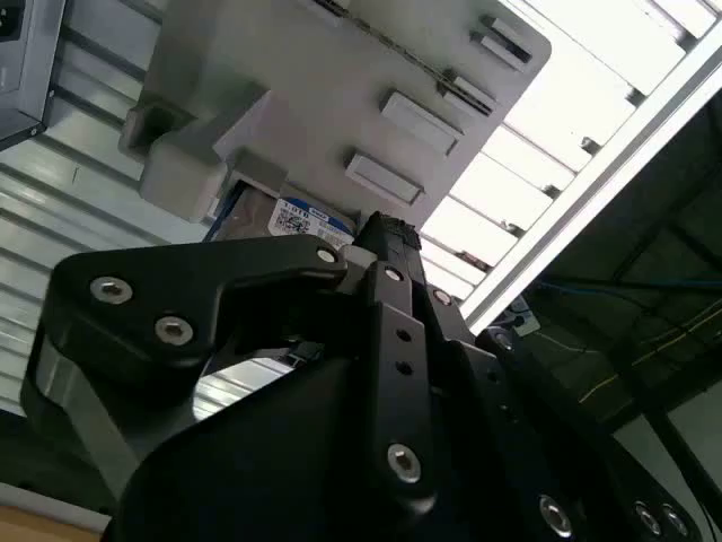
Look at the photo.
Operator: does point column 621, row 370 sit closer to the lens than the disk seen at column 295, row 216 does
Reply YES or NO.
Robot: NO
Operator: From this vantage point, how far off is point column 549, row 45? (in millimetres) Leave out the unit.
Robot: 278
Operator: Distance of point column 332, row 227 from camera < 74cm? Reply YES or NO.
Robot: YES
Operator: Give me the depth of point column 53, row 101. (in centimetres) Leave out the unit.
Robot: 30.7
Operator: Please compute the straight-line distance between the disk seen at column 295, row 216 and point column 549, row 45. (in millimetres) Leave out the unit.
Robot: 194
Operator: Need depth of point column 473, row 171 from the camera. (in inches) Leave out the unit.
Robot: 13.0
